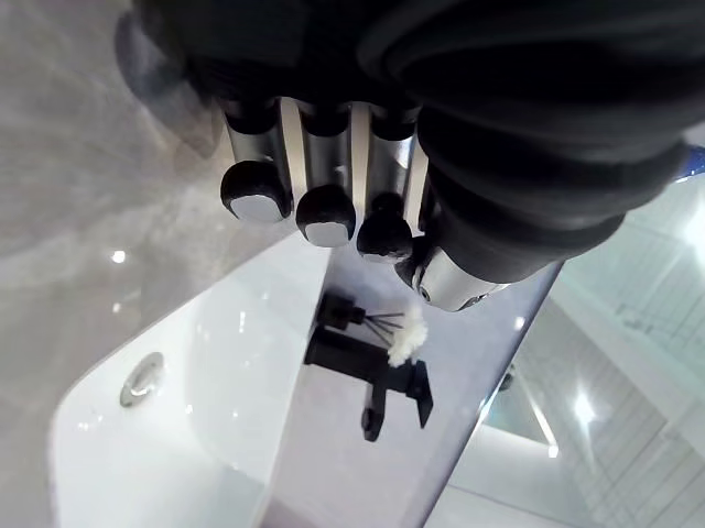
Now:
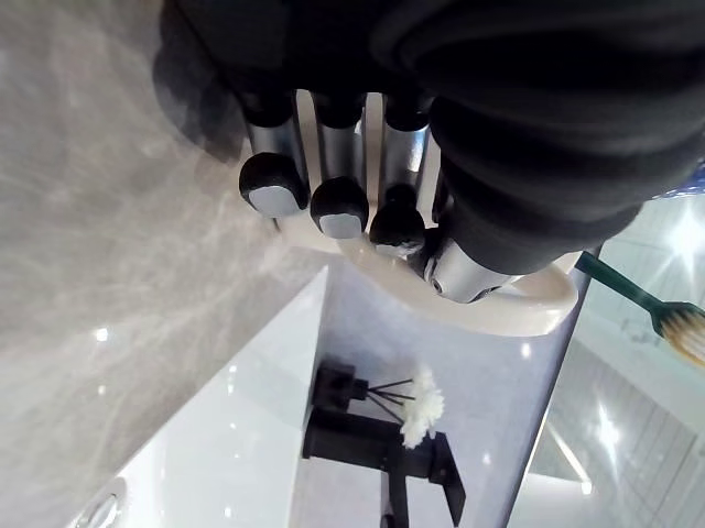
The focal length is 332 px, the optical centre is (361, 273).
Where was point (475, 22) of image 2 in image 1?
on the gripper
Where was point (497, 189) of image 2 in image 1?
on the gripper
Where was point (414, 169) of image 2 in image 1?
moved
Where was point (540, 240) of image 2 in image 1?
on the gripper
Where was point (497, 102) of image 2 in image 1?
on the gripper
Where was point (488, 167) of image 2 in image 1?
on the gripper
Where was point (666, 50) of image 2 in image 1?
on the gripper
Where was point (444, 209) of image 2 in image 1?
on the gripper
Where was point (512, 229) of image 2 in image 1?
on the gripper
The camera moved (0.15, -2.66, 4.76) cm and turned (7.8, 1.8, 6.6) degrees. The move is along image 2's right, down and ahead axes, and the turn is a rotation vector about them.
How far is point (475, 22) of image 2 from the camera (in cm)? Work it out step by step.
Match in image 1: it moves with the camera, so can't triangulate
Depth by eye ≈ 4.9 cm
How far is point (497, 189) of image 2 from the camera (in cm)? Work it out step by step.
Match in image 1: it moves with the camera, so can't triangulate
Depth by eye ≈ 6.5 cm
